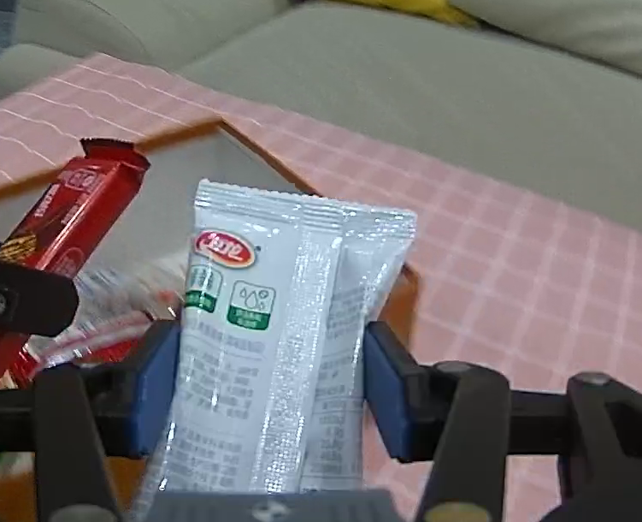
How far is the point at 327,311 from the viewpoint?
0.494 ft

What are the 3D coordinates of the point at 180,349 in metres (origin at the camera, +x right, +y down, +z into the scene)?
(-0.031, 0.020, 0.143)

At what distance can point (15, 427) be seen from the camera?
8.4cm

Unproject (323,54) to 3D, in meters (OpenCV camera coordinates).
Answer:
(0.006, -0.278, 0.837)

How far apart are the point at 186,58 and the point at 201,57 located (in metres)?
0.025

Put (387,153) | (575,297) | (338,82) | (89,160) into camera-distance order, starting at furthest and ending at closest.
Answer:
(338,82) > (387,153) > (575,297) > (89,160)

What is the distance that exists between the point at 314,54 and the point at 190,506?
83.5 cm

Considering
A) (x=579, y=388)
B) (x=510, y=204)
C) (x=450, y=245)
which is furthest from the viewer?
(x=510, y=204)

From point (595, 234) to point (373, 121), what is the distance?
279mm

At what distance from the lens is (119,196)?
20.1 cm

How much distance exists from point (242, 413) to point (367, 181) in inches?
19.38

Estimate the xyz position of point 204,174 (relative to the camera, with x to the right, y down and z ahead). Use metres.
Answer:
(-0.089, -0.066, 0.483)

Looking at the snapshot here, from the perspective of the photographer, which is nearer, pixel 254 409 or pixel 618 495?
pixel 618 495

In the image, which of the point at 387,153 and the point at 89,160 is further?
the point at 387,153

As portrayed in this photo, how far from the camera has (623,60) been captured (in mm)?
827

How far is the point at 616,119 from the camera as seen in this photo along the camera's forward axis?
2.405 feet

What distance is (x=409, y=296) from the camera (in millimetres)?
347

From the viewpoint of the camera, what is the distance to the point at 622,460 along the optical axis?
6.9cm

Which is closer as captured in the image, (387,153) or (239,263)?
(239,263)

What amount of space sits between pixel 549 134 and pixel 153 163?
0.466 metres

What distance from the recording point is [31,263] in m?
0.180

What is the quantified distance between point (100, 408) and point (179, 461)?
42mm

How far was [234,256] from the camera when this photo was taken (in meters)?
0.155
